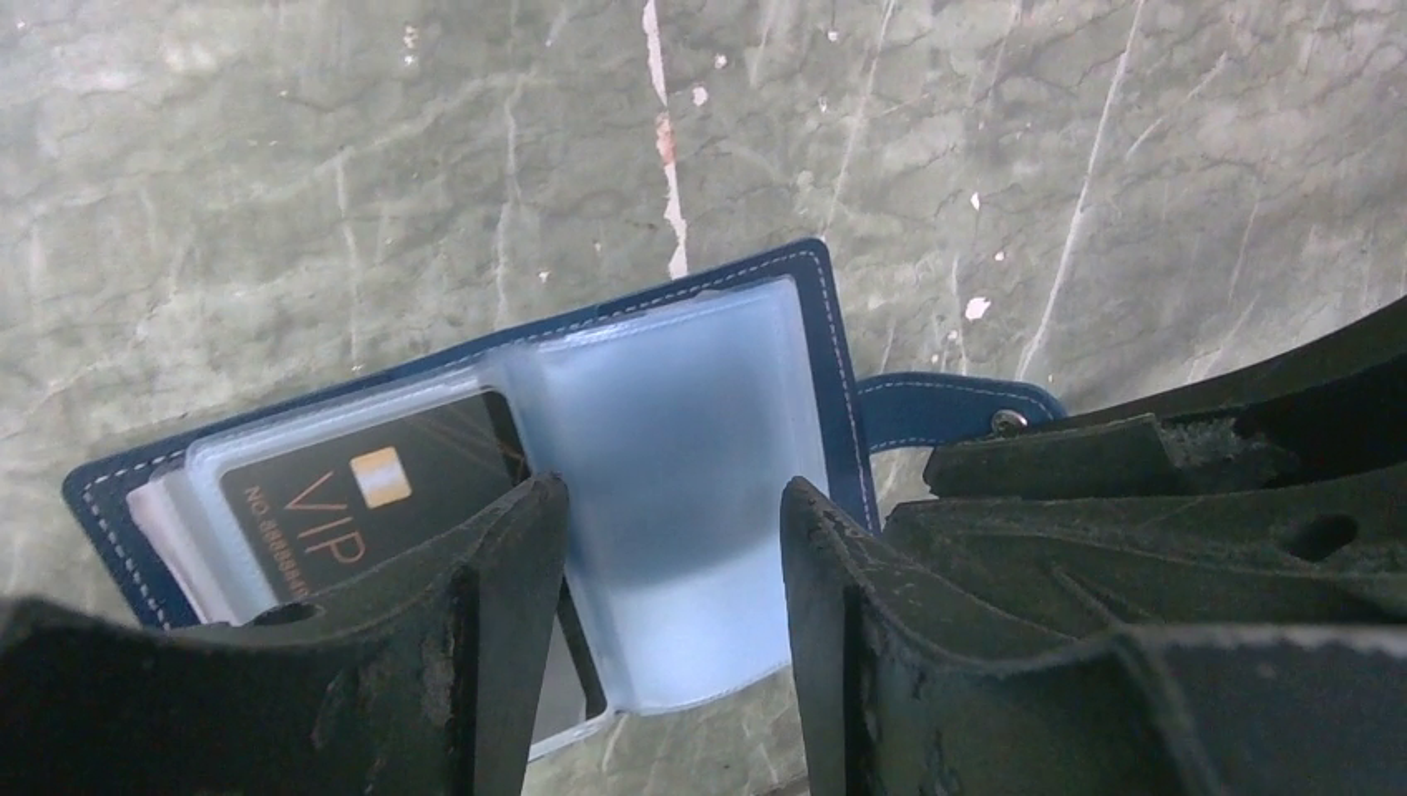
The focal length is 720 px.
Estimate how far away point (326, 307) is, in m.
0.140
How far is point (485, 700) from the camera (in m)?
0.095
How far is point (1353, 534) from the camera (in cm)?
9.7
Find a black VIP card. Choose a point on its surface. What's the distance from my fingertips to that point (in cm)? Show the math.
Where the fingertips would meet: pixel (672, 486), depth ≈ 14.9 cm
Black VIP card: pixel (349, 498), depth ≈ 14.0 cm
Forward = object depth - fingertip depth = 14.0 - 14.9 = -0.9 cm
Right of the fingertips ≈ -6.3 cm
Down from the fingertips ≈ 0.1 cm
Distance = sqrt(forward^2 + right^2 + down^2) = sqrt((-0.9)^2 + (-6.3)^2 + 0.1^2) = 6.4 cm
